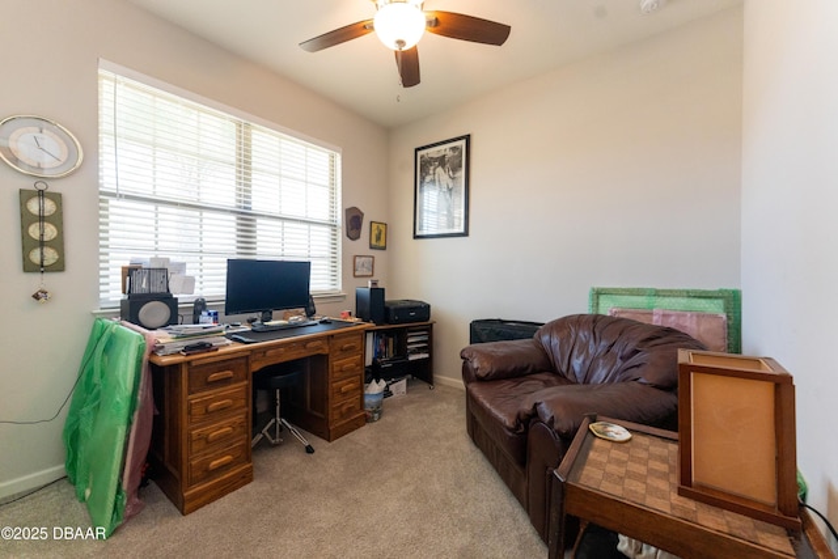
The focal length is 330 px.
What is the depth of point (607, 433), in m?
1.11
